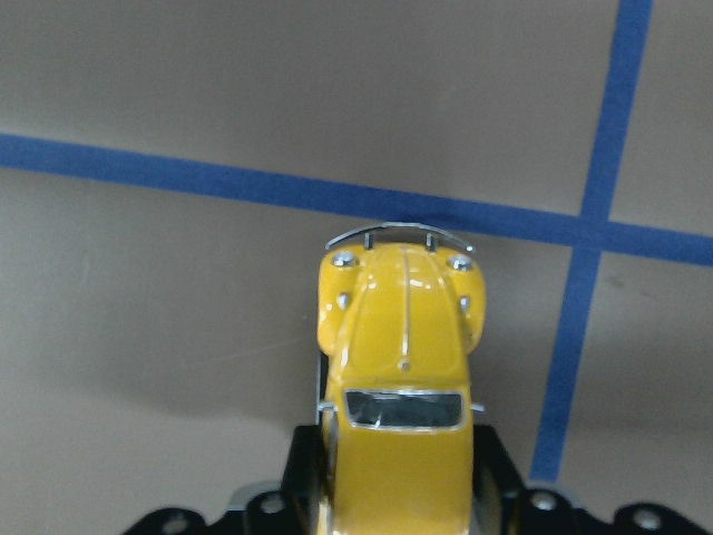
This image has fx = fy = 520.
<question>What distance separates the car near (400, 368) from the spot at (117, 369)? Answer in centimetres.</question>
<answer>9.4</answer>
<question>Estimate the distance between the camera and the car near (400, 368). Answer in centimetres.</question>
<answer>13.8</answer>
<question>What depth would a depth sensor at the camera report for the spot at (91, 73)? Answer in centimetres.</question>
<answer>15.4</answer>
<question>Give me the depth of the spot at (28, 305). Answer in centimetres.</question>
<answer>16.2</answer>
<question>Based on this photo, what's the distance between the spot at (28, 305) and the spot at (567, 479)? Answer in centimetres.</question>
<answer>18.9</answer>
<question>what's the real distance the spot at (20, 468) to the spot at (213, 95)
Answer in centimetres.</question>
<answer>13.7</answer>
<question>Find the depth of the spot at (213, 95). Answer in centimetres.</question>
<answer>15.8</answer>
